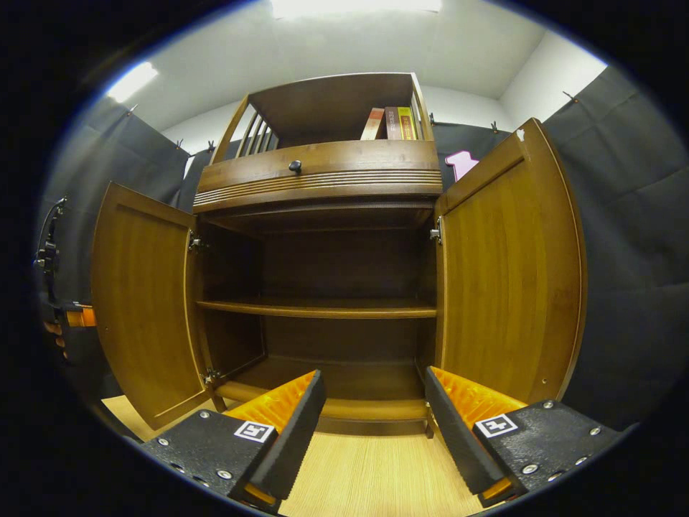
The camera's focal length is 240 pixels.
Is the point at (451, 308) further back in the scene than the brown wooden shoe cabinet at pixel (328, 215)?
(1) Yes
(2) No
(2)

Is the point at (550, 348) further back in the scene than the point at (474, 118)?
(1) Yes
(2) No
(2)

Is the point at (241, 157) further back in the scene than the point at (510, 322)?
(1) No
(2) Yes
(2)

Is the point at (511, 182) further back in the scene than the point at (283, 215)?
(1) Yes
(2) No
(2)

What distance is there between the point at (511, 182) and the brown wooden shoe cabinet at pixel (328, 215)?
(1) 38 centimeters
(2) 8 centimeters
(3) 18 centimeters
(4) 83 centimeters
(1)

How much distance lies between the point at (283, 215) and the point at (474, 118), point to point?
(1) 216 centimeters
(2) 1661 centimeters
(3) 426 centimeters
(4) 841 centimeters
(1)

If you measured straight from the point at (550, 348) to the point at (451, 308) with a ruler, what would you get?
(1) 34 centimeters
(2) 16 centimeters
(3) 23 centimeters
(3)

